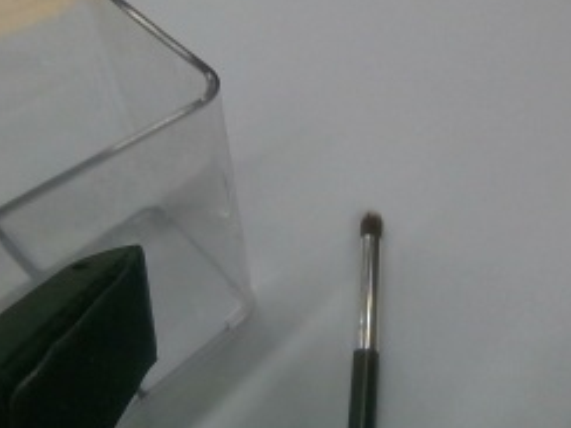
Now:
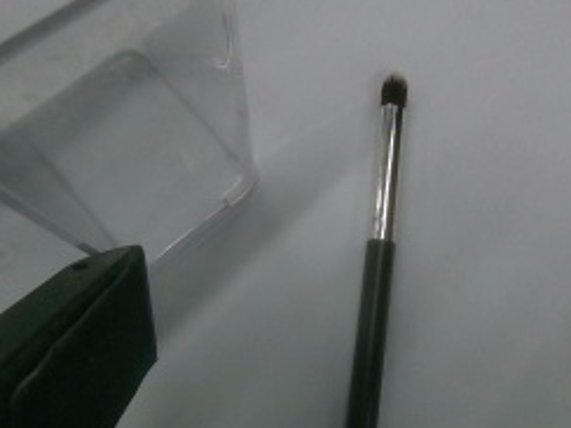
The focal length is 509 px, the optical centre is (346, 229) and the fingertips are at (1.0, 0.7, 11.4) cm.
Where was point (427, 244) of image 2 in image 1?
[409, 352]
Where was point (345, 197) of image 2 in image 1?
[332, 317]
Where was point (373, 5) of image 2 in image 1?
[351, 161]
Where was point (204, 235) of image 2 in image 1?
[208, 355]
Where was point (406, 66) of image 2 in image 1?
[382, 206]
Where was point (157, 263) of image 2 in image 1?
[166, 381]
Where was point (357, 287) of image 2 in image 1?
[346, 393]
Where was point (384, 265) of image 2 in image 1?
[370, 372]
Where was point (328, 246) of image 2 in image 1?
[318, 359]
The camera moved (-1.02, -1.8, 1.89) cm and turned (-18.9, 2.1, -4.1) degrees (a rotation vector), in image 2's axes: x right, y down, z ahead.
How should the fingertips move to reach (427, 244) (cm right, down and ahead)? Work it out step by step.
Match in image 1: (409, 352)
Lens distortion: small
Corrected for the turn = (409, 352) rotated by (18.9, -2.1, 4.1) degrees = (386, 185)
Parallax in y = 185 - 244 = -59 px
Pixels from centre = 185 - 229 = -44 px
Depth = (focal length * move down - pixels from centre * move ahead) / parallax = (509 * (-1.8) - (-44) * 1.89) / (-59) = (-916.2 - (-83.16)) / (-59) = -833.04 / (-59) = 14.1 cm
Right of the camera = (x - centre x) * depth / focal length = (427 - 346) * 14.1 / 509 = 2.2 cm
Down from the camera = (y - centre y) * depth / focal length = (244 - 229) * 14.1 / 509 = 0.4 cm
Offset = (right, down, depth) - fingertips = (2.2, 0.4, 14.1) - (1.0, 0.7, 11.4) = (1.2, -0.3, 2.7) cm
If I closed now, would that point be between the fingertips? no
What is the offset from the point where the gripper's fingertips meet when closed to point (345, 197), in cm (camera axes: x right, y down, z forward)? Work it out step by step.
Match in image 1: (332, 317)
Lens distortion: small
Corrected for the turn = (332, 317) rotated by (18.9, -2.1, 4.1) degrees = (313, 146)
Parallax in y = 146 - 197 = -51 px
Pixels from centre = 146 - 229 = -83 px
Depth = (focal length * move down - pixels from centre * move ahead) / parallax = (509 * (-1.8) - (-83) * 1.89) / (-51) = (-916.2 - (-156.87)) / (-51) = -759.33 / (-51) = 14.9 cm
Right of the camera = (x - centre x) * depth / focal length = (345 - 346) * 14.9 / 509 = 0.0 cm
Down from the camera = (y - centre y) * depth / focal length = (197 - 229) * 14.9 / 509 = -0.9 cm
Offset = (right, down, depth) - fingertips = (0.0, -0.9, 14.9) - (1.0, 0.7, 11.4) = (-1.0, -1.6, 3.5) cm
If I closed now, would that point be between the fingertips? no
